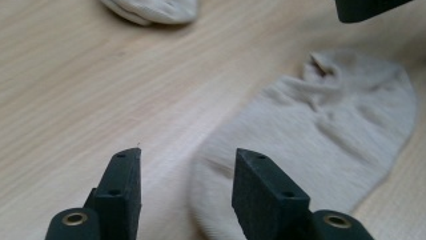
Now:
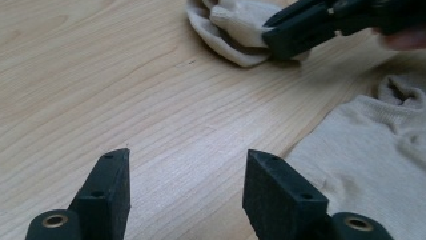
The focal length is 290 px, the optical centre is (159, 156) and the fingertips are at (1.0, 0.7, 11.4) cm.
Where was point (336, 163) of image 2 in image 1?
[255, 146]
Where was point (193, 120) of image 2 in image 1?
[119, 113]
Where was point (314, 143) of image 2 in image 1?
[234, 127]
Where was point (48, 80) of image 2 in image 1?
out of view
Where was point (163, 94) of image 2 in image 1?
[89, 89]
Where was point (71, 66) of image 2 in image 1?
out of view
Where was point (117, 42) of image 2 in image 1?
[46, 38]
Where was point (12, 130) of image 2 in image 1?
out of view
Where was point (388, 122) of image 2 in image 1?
[308, 100]
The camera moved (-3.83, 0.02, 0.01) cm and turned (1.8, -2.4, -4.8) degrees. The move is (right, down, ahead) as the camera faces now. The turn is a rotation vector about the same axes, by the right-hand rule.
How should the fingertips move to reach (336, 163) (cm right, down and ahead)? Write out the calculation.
In image 1: (255, 146)
Lens distortion: small
With the camera's turn undone = (255, 146) rotated by (-1.8, 2.4, 4.8) degrees = (269, 164)
Parallax in x = 269 - 336 = -67 px
Pixels from centre = 269 - 159 = 110 px
Depth = (focal length × move right - pixels from centre × move ahead) / parallax = (290 × (-3.83) - 110 × 0.01) / (-67) = (-1110.7 - 1.1) / (-67) = -1111.8 / (-67) = 16.6 cm
Right of the camera = (x - centre x) × depth / focal length = (336 - 159) × 16.6 / 290 = 10.1 cm
Down from the camera = (y - centre y) × depth / focal length = (163 - 156) × 16.6 / 290 = 0.4 cm
Offset = (right, down, depth) - fingertips = (10.1, 0.4, 16.6) - (1.0, 0.7, 11.4) = (9.1, -0.3, 5.2) cm
Is that point where the fingertips would close? no
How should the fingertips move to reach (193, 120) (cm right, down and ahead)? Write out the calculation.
In image 1: (119, 113)
Lens distortion: small
With the camera's turn undone = (119, 113) rotated by (-1.8, 2.4, 4.8) degrees = (135, 120)
Parallax in x = 135 - 193 = -58 px
Pixels from centre = 135 - 159 = -24 px
Depth = (focal length × move right - pixels from centre × move ahead) / parallax = (290 × (-3.83) - (-24) × 0.01) / (-58) = (-1110.7 - (-0.24)) / (-58) = -1110.46 / (-58) = 19.1 cm
Right of the camera = (x - centre x) × depth / focal length = (193 - 159) × 19.1 / 290 = 2.2 cm
Down from the camera = (y - centre y) × depth / focal length = (120 - 156) × 19.1 / 290 = -2.4 cm
Offset = (right, down, depth) - fingertips = (2.2, -2.4, 19.1) - (1.0, 0.7, 11.4) = (1.2, -3.1, 7.7) cm
Is that point where the fingertips would close? no
